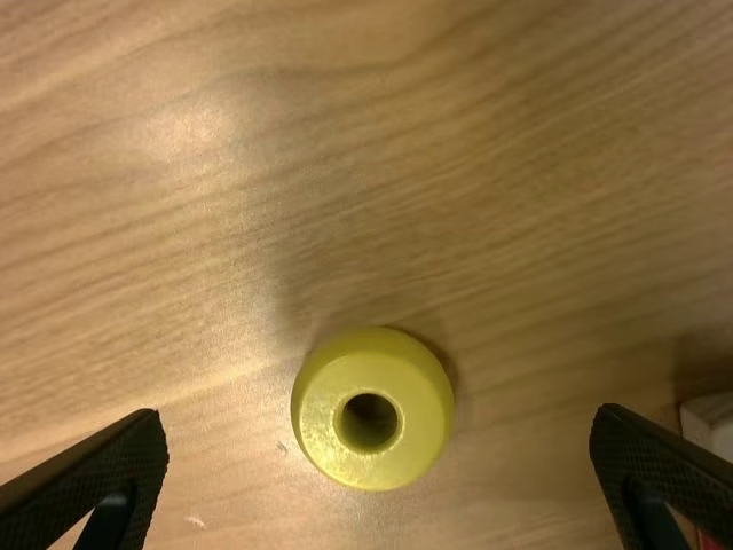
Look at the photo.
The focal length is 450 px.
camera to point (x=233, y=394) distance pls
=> 15.0 cm
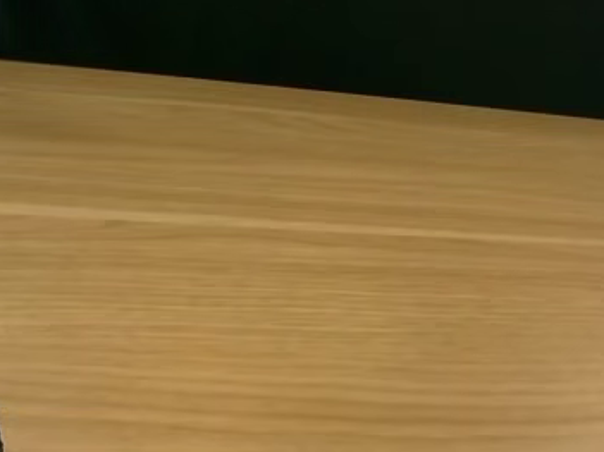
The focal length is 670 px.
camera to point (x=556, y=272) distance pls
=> 42.3 cm
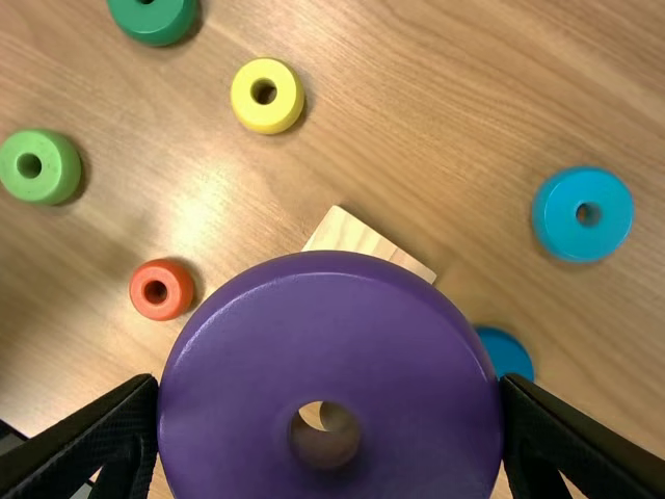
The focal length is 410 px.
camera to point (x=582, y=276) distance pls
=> 28.0 cm
